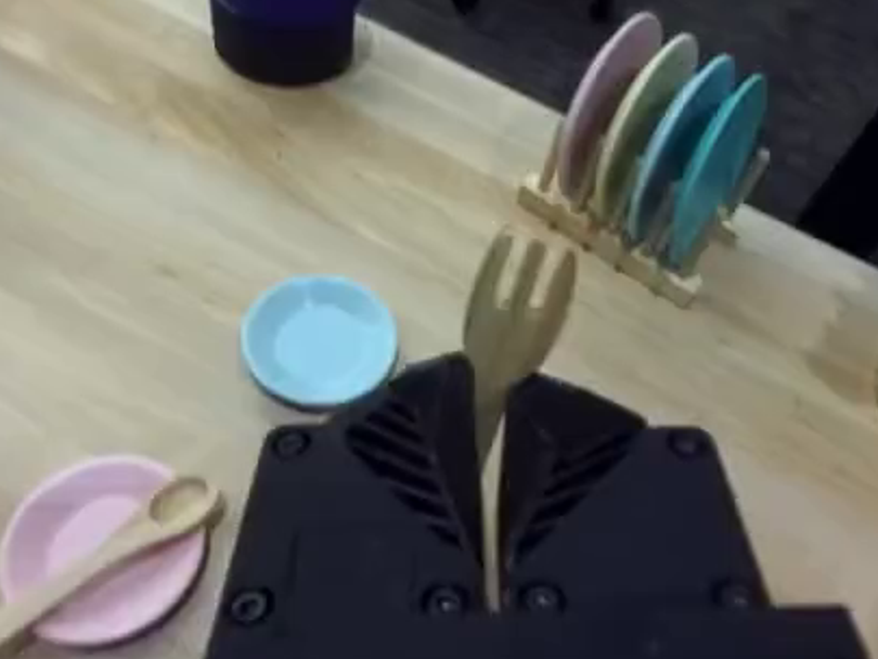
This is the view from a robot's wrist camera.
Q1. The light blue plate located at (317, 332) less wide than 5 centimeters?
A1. no

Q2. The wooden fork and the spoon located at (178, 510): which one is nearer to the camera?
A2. wooden fork

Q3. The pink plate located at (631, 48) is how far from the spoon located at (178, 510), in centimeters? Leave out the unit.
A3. 32.8

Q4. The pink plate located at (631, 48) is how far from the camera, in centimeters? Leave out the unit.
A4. 43.5

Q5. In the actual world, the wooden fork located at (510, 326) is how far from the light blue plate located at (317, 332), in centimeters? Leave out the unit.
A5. 23.9

